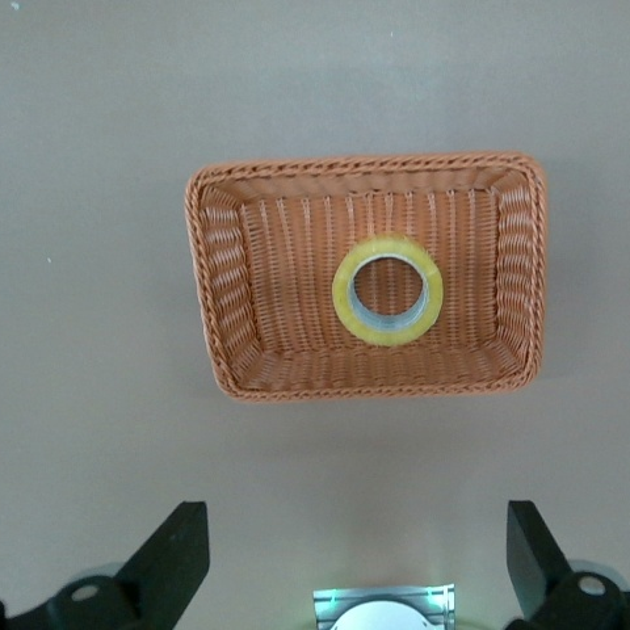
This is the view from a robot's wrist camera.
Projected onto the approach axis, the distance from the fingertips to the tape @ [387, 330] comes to 0.37 metres.
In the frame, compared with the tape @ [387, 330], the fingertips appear lower.
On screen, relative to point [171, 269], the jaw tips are lower.
